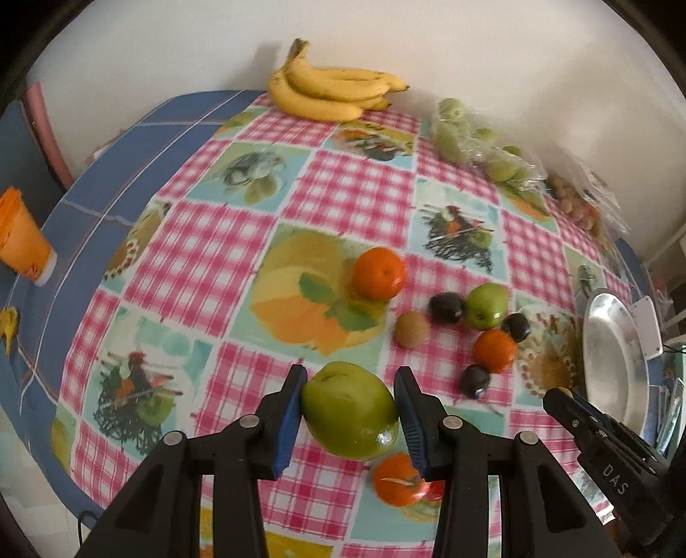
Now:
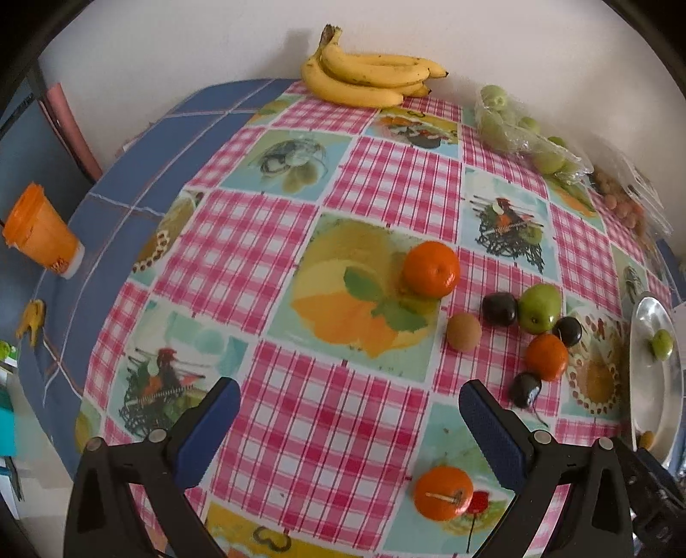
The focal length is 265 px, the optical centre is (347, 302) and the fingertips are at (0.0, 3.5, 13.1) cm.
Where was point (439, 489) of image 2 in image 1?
[396, 474]
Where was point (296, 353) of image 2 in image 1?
[255, 353]
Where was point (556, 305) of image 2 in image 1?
[503, 303]
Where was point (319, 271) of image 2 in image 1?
[276, 277]
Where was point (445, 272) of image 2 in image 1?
[391, 275]
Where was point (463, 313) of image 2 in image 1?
[410, 313]
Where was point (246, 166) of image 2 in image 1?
[211, 178]
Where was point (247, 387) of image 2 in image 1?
[212, 386]
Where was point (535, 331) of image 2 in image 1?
[481, 327]
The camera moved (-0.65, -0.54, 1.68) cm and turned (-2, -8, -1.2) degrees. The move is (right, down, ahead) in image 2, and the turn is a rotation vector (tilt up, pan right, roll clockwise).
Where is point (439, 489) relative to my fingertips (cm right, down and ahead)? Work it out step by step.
In image 1: (396, 474)
Lens distortion: too large to triangulate
Depth ~ 11.7 cm
Right of the camera ~ 5.3 cm
Down from the camera ~ 10.7 cm
From the fingertips = (right, down, depth) - fingertips = (5.3, 10.7, 11.7) - (0.0, 3.5, 13.1) = (5.3, 7.2, -1.4) cm
Between the fingers? no
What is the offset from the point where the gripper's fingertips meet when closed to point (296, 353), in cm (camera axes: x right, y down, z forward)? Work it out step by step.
In image 1: (255, 353)
Lens distortion: too large to triangulate
Depth ~ 17.6 cm
Right of the camera = (x - centre x) * depth / focal length = (296 - 347) * 17.6 / 265 = -3.4 cm
Down from the camera = (y - centre y) * depth / focal length = (353 - 302) * 17.6 / 265 = 3.4 cm
From the fingertips = (right, down, depth) - fingertips = (-3.4, 3.4, 17.6) - (0.0, 3.5, 13.1) = (-3.4, -0.1, 4.5) cm
Between the fingers? no
